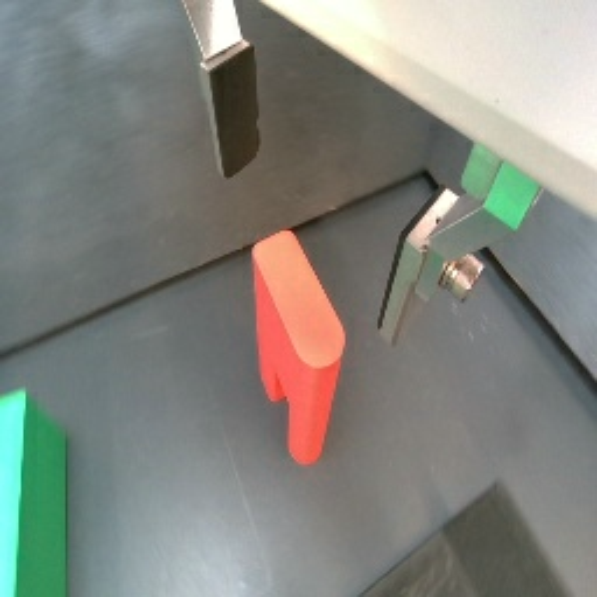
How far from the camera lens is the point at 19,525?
175 mm

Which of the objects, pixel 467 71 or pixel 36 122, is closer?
pixel 467 71

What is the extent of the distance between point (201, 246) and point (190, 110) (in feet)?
0.260

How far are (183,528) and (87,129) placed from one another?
0.711 feet

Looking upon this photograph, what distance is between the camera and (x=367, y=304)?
298 millimetres

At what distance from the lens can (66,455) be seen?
0.237m

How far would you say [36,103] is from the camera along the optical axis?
0.249 metres

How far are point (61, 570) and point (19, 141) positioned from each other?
20.9 centimetres

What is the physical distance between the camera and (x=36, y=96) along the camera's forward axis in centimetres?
24.8

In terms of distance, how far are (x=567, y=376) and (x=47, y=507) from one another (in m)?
0.354

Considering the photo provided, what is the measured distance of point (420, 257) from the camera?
0.353 ft

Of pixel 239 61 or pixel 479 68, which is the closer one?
pixel 479 68

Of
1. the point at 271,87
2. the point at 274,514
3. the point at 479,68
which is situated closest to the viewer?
the point at 479,68

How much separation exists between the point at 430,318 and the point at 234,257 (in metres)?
0.167

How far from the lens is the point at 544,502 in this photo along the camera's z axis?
23.1 centimetres

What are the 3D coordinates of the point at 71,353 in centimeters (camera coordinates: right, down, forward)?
(-16.5, 3.1, 27.1)

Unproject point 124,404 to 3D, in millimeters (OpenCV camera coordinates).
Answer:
(-117, 56, 254)

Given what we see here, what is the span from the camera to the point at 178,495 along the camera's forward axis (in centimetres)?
22.8

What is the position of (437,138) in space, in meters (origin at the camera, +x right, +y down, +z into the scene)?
(0.144, -0.119, 0.358)

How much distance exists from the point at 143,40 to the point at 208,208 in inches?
4.00

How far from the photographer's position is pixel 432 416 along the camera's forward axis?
25.6cm

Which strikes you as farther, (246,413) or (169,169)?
(169,169)

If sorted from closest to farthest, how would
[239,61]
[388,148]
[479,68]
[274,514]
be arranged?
[479,68], [239,61], [274,514], [388,148]
